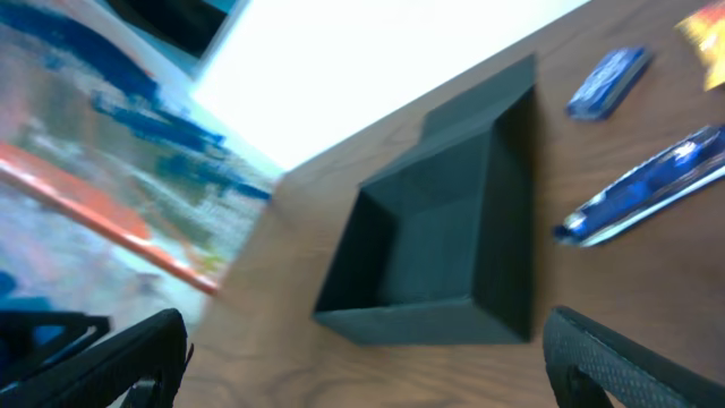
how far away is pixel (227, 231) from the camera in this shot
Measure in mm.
Around 1058 mm.

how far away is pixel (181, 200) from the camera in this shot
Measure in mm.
Around 1001 mm.

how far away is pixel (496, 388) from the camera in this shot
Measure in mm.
Around 283 mm.

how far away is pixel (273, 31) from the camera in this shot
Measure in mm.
Around 740 mm.

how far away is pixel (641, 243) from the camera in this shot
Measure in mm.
Around 268 mm.

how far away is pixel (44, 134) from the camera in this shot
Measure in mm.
Around 849 mm.

